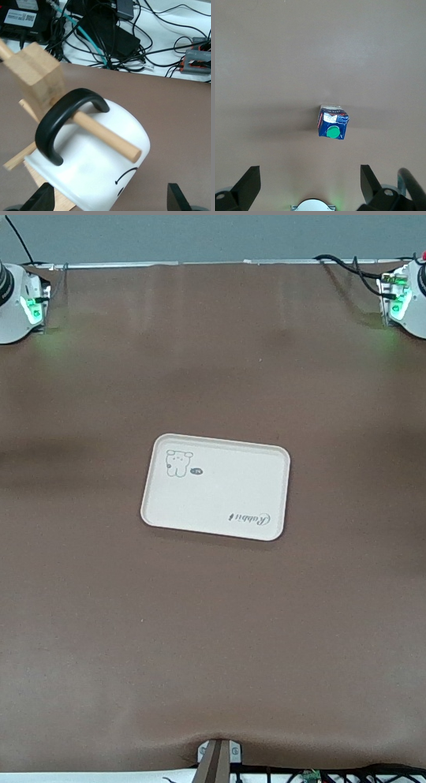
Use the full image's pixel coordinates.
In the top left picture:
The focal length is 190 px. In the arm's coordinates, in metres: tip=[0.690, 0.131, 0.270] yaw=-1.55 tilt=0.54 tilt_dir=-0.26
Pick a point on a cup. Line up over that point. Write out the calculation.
Cup: at (96, 168)
Going straight down, the gripper lands at: (110, 193)
Error right in the picture ≈ -0.014 m
Error up in the picture ≈ 0.018 m
Picture right, in the arm's axes = (cos(yaw), sin(yaw)) = (cos(-1.55), sin(-1.55)) = (0.021, -1.000)
Picture up, in the arm's axes = (-sin(yaw), cos(yaw)) = (1.000, 0.021)
Move = error right · picture right + error up · picture up = -0.014 · (0.021, -1.000) + 0.018 · (1.000, 0.021) = (0.018, 0.014) m
Target = tip + move = (0.690, 0.131) + (0.018, 0.014) = (0.708, 0.145) m
Distance to move = √(0.018² + 0.014²) = 0.023 m
Lined up before moving (within 0.02 m)? 0.023 ≥ 0.02, so no
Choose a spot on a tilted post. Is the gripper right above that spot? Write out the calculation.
Tilted post: at (37, 74)
Going straight down, the gripper lands at: (110, 193)
Error right in the picture ≈ -0.055 m
Error up in the picture ≈ 0.065 m
Picture right, in the arm's axes = (cos(yaw), sin(yaw)) = (cos(-1.55), sin(-1.55)) = (0.021, -1.000)
Picture up, in the arm's axes = (-sin(yaw), cos(yaw)) = (1.000, 0.021)
Move = error right · picture right + error up · picture up = -0.055 · (0.021, -1.000) + 0.065 · (1.000, 0.021) = (0.064, 0.056) m
Target = tip + move = (0.690, 0.131) + (0.064, 0.056) = (0.754, 0.187) m
Distance to move = √(0.064² + 0.056²) = 0.085 m
Lined up (within 0.02 m)? 0.085 ≥ 0.02, so no
